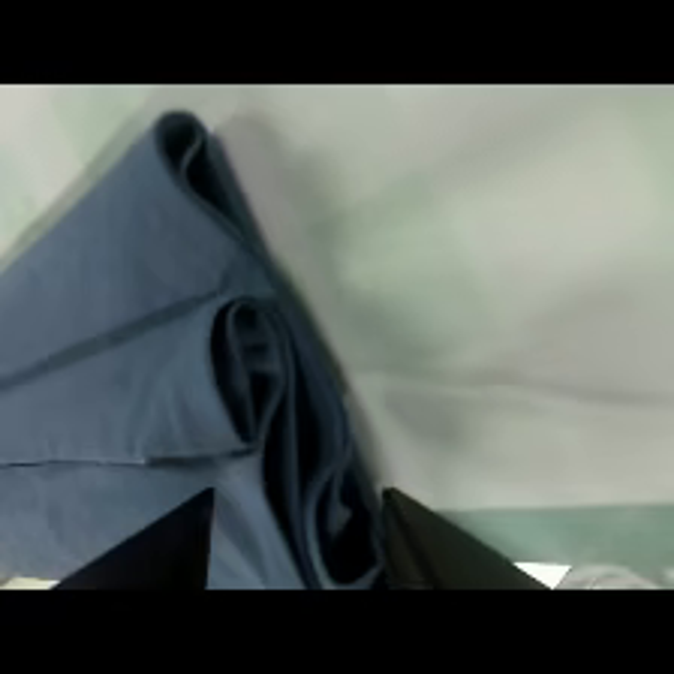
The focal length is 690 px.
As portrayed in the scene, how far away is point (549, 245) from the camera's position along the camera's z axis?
0.134m

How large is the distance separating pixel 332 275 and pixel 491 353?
0.046 m

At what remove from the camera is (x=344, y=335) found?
183mm

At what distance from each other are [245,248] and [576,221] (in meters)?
0.086

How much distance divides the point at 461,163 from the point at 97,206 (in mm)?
121

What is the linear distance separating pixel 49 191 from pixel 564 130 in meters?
0.188

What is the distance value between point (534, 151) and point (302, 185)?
5.9 cm

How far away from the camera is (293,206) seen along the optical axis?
174 millimetres

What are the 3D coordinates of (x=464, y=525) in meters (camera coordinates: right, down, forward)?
(0.046, 0.041, 0.185)

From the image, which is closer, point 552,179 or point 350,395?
point 552,179

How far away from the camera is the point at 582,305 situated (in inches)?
5.31

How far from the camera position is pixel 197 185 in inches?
7.41

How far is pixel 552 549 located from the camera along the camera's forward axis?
0.553 feet

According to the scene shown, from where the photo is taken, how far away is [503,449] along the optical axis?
164 millimetres

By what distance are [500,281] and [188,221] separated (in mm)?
88

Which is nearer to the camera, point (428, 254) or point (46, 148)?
point (428, 254)

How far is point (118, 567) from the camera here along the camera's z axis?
13.8 centimetres

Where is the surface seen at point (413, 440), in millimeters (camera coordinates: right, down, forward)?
(32, 18, 184)

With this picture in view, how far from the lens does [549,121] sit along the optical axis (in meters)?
0.124

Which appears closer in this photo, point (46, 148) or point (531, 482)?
point (531, 482)

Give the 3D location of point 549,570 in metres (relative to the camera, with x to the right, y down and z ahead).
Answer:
(0.064, 0.049, 0.172)
